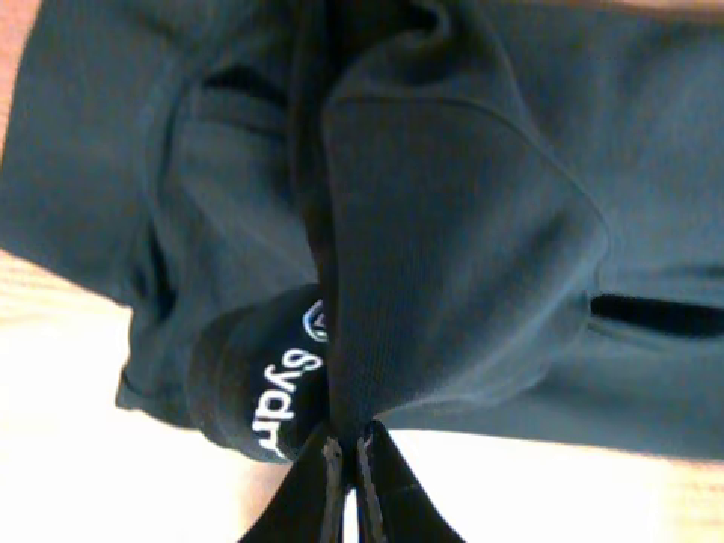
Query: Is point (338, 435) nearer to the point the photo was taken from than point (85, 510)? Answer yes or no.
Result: Yes
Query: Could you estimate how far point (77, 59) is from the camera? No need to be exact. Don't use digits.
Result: Eight inches
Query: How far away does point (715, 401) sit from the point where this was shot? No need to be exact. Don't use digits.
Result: Ten inches
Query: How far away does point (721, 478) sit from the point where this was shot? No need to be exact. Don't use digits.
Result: Eleven inches
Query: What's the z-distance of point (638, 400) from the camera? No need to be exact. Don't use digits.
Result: Ten inches
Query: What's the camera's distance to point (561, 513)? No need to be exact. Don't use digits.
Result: Twelve inches
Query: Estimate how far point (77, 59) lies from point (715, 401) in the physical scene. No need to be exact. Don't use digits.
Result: Fourteen inches
